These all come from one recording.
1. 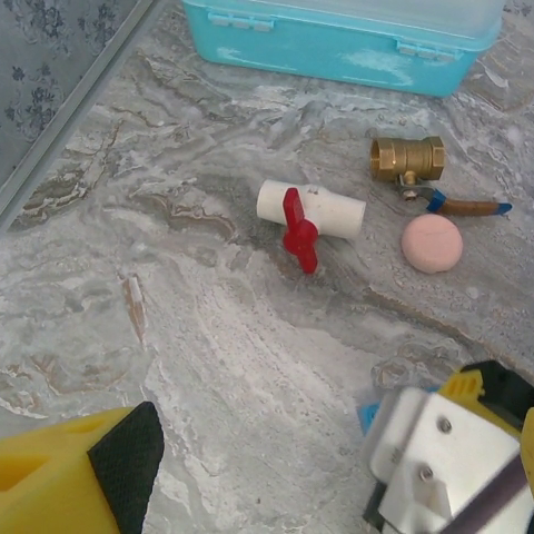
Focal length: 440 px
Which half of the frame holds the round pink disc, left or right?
right
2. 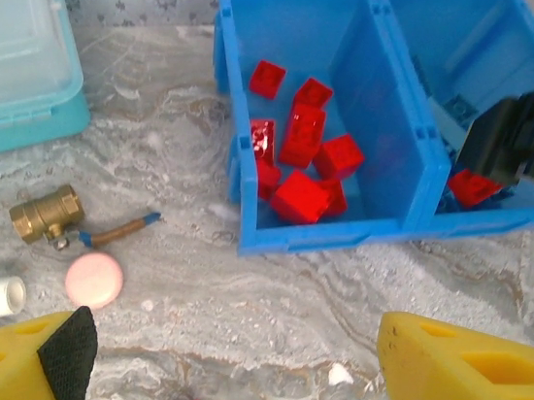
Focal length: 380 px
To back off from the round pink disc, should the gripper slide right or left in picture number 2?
right
